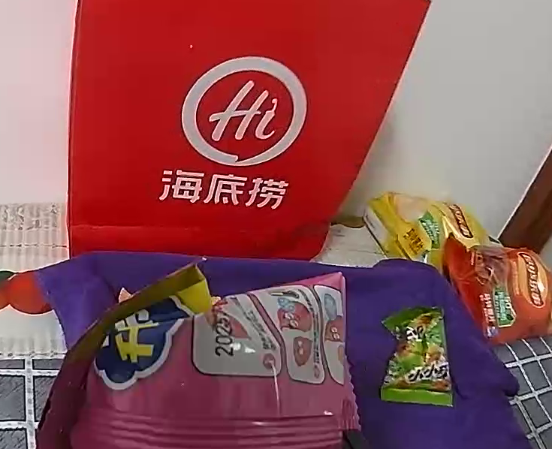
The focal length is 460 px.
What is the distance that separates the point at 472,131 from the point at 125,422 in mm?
595

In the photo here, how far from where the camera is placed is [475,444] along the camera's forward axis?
0.328 m

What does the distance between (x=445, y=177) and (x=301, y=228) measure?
31.2 centimetres

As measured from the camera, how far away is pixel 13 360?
0.866 ft

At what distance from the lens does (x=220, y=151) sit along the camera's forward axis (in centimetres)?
32.0

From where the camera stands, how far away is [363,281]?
410 millimetres

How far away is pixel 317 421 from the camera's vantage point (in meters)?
0.098

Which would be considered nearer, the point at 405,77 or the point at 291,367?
the point at 291,367

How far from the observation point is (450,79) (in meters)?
0.504

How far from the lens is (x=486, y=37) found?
1.576ft

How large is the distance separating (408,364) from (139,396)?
12.01 inches

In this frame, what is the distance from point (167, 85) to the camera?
0.275 metres

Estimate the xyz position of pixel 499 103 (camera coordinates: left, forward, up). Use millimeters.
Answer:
(-300, 557, 172)

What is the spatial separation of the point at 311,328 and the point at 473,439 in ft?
1.022

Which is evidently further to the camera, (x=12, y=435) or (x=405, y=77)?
(x=405, y=77)

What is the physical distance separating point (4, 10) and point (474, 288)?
1.613ft

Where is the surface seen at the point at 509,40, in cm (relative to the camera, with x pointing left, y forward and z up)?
(-29.5, 49.5, 24.0)

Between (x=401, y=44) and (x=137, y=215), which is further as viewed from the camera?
(x=137, y=215)

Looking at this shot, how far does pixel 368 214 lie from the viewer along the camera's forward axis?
20.94 inches

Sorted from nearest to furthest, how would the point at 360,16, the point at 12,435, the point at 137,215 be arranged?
1. the point at 12,435
2. the point at 360,16
3. the point at 137,215

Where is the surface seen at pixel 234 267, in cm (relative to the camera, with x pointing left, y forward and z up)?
(3.2, 36.1, -3.4)

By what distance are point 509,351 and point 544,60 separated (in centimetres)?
39.2

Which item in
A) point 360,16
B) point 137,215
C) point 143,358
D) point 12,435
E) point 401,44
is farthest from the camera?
point 137,215
